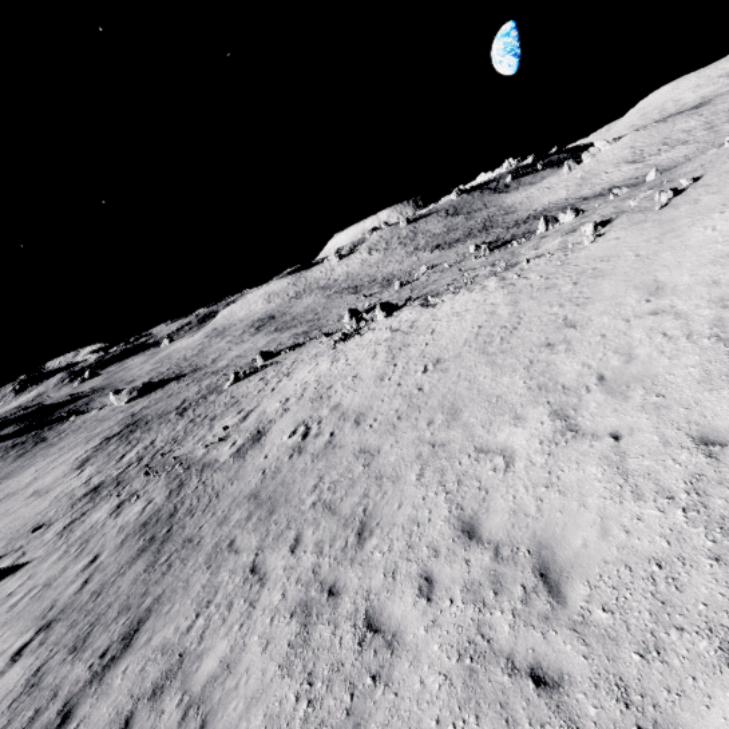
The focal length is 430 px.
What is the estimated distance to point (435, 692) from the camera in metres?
5.45

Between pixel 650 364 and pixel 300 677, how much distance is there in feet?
27.7

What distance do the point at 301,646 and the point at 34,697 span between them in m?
7.07

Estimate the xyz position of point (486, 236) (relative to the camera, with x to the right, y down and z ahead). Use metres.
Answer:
(20.03, -21.06, 68.88)

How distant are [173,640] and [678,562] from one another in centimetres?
944

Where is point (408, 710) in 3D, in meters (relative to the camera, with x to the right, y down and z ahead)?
(0.56, 4.33, 5.44)

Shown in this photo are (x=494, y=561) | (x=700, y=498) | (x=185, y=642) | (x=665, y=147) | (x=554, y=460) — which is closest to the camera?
(x=700, y=498)

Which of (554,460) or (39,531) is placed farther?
(39,531)

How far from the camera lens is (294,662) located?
7066 millimetres

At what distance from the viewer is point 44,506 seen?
28971 millimetres

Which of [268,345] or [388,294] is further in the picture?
[268,345]

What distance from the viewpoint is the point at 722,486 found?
5.53 metres

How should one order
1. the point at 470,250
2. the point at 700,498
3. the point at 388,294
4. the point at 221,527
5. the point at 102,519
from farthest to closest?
1. the point at 470,250
2. the point at 388,294
3. the point at 102,519
4. the point at 221,527
5. the point at 700,498

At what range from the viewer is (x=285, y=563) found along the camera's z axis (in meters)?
9.62

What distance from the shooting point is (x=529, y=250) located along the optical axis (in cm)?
2364

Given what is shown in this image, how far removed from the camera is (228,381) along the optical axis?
42438 millimetres

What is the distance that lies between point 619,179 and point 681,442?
7084 cm

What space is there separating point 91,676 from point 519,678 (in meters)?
9.27

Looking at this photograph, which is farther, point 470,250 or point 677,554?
point 470,250

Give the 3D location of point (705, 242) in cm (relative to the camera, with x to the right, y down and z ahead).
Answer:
(901, -321, 1086)

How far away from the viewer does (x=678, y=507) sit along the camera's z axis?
5.65m

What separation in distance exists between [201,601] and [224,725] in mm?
3656

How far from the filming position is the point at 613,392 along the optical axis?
8360 mm
